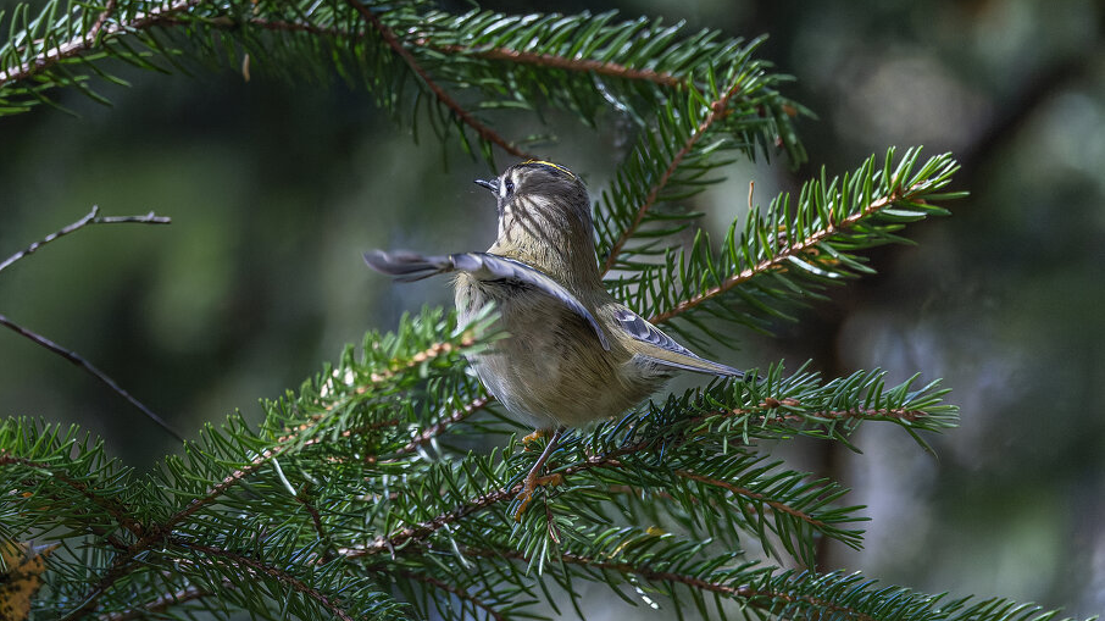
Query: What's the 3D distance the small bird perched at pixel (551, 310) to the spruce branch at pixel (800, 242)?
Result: Looks like 0.062 m.
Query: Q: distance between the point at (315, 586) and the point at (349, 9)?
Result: approx 0.156 m
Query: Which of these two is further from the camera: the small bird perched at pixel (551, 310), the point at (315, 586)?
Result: That's the small bird perched at pixel (551, 310).
